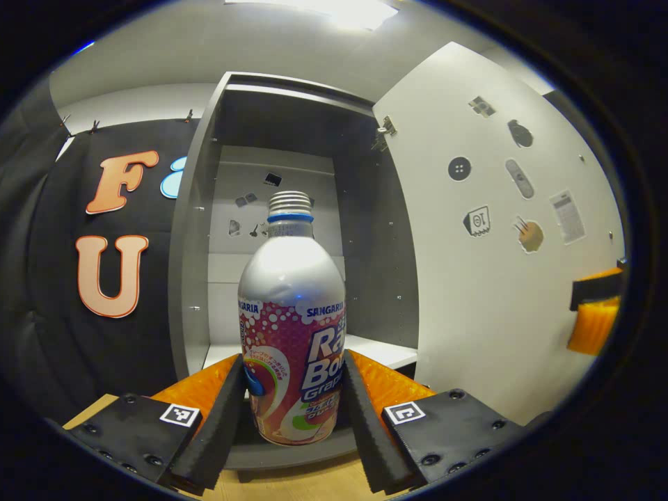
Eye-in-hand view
Input: please estimate depth for the bottle at x=293, y=335
Output: about 3.5in
Input: Which of point x=221, y=224 and point x=294, y=245 is at the front, depth-wise?
Output: point x=294, y=245
Input: In terms of depth, which comes first from the camera: point x=376, y=106 or point x=294, y=332?
Output: point x=294, y=332
Input: For this image, is point x=391, y=120 less than 37in away from the camera? True or false?
Output: true
Input: How far away from the viewer does point x=118, y=265 sit?
Output: about 17.9in
